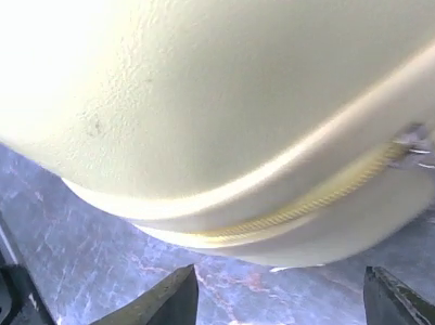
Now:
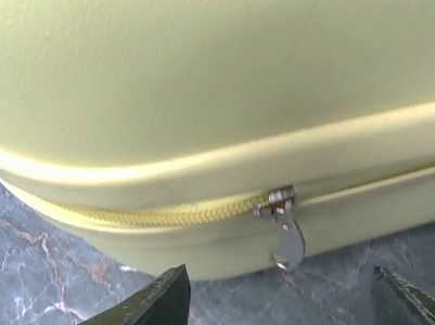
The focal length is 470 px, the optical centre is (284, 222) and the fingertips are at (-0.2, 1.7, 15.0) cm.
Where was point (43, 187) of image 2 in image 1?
[187, 225]
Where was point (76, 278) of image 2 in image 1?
[237, 295]
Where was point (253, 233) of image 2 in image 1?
[402, 184]
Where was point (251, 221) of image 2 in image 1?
[393, 174]
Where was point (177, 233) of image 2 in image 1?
[322, 216]
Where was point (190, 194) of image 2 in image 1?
[321, 173]
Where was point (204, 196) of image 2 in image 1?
[336, 169]
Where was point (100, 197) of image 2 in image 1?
[238, 210]
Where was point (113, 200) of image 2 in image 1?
[251, 208]
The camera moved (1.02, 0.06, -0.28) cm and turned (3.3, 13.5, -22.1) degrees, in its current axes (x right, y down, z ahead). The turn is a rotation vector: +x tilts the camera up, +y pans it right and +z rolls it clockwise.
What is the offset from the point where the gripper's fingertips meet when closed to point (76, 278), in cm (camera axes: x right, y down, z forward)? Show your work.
In image 1: (237, 295)
Lens distortion: small, but the point shifts too little to triangulate reliably
Estimated depth ~ 26.6 cm
Right of the camera = (x - centre x) * depth / focal length = (76 - 284) * 26.6 / 470 = -11.8 cm
Down from the camera = (y - centre y) * depth / focal length = (278 - 222) * 26.6 / 470 = 3.2 cm
Offset = (right, down, depth) - fingertips = (-11.8, 3.2, 26.6) - (-0.2, 1.7, 15.0) = (-11.6, 1.5, 11.6) cm
Between the fingers? no
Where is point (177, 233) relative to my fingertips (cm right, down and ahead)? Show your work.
In image 1: (322, 216)
Lens distortion: small
Without the rotation = (322, 216) rotated by (-3.3, -13.5, 22.1) degrees = (208, 236)
Parallax in x = 208 - 177 = 31 px
Pixels from centre = 208 - 284 = -76 px
Depth = (focal length * move right - pixels from centre * move ahead) / parallax = (470 * 1.02 - (-76) * (-0.28)) / 31 = (479.4 - 21.28) / 31 = 458.12 / 31 = 14.8 cm
Right of the camera = (x - centre x) * depth / focal length = (177 - 284) * 14.8 / 470 = -3.4 cm
Down from the camera = (y - centre y) * depth / focal length = (233 - 222) * 14.8 / 470 = 0.3 cm
Offset = (right, down, depth) - fingertips = (-3.4, 0.3, 14.8) - (-0.2, 1.7, 15.0) = (-3.2, -1.4, -0.2) cm
Between the fingers? maybe
